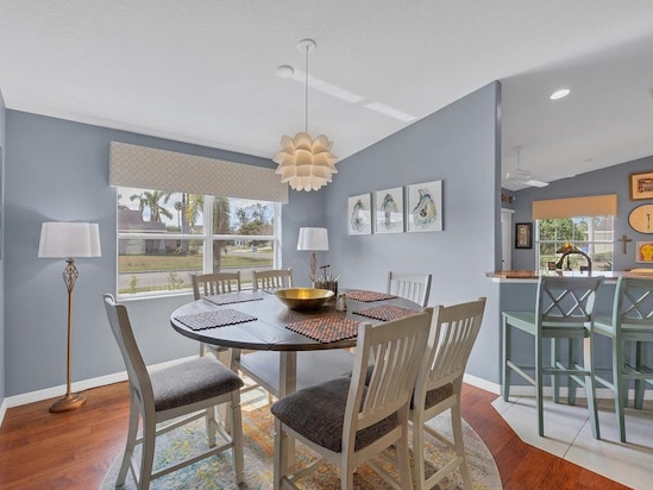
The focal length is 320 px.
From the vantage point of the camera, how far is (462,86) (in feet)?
9.19

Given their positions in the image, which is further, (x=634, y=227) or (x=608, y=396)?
(x=634, y=227)

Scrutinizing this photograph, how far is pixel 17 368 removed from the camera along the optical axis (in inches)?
99.5

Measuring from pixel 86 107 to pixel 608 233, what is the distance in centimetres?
809

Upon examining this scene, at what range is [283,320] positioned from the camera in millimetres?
1745

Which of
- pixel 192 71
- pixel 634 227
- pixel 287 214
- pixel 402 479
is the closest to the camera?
pixel 402 479

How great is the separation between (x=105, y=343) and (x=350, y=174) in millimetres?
3234

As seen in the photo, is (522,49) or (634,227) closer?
(522,49)

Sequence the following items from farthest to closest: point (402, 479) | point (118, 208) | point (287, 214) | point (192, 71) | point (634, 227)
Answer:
point (634, 227) > point (287, 214) > point (118, 208) > point (192, 71) > point (402, 479)

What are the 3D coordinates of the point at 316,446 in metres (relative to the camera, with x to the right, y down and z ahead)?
(-0.04, 0.79, 1.28)

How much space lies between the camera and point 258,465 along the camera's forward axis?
73.0 inches

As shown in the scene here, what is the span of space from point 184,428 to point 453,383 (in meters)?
1.81

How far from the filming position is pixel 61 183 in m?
2.69

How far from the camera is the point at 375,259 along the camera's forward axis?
3.95m

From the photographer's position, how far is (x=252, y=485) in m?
1.70

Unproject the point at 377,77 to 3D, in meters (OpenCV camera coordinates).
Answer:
(0.41, -1.35, 2.60)

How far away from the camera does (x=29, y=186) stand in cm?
256

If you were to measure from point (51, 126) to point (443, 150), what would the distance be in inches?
136

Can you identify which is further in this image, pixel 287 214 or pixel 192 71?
pixel 287 214

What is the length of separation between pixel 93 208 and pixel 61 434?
175 cm

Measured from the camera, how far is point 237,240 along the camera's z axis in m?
3.87

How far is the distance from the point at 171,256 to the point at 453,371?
293 cm

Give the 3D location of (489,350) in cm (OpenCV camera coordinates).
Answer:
(142, 92, 282)
